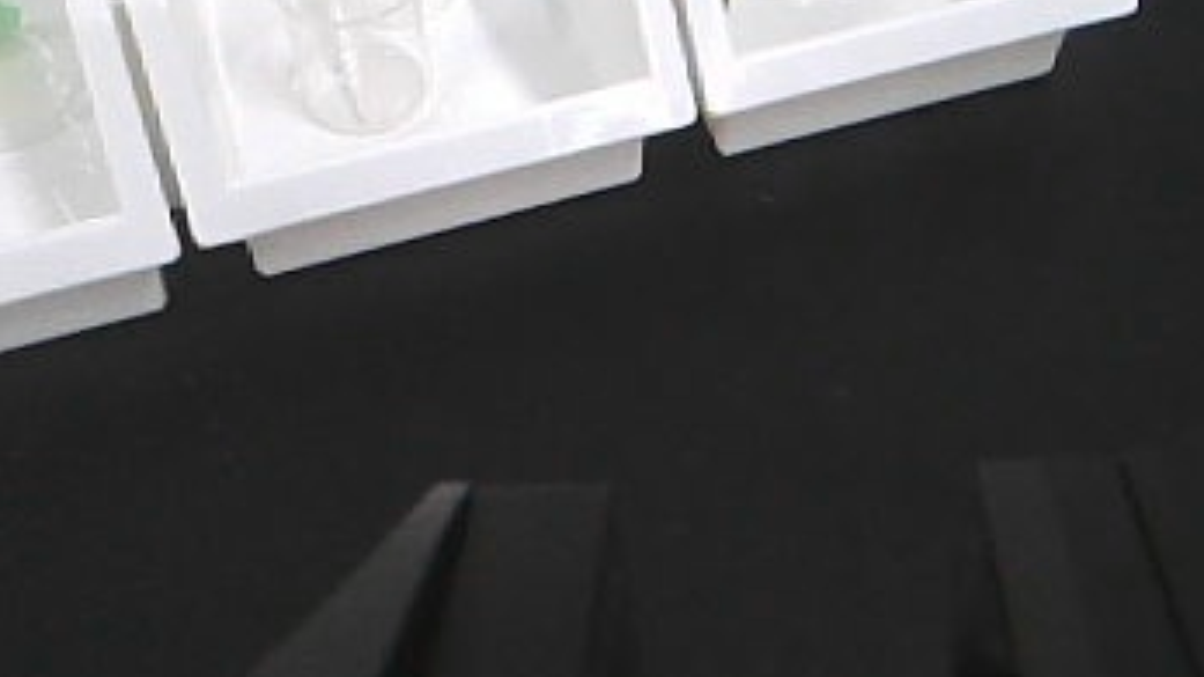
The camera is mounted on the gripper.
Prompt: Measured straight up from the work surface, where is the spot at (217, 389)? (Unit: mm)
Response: 0

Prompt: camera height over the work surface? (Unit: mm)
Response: 469

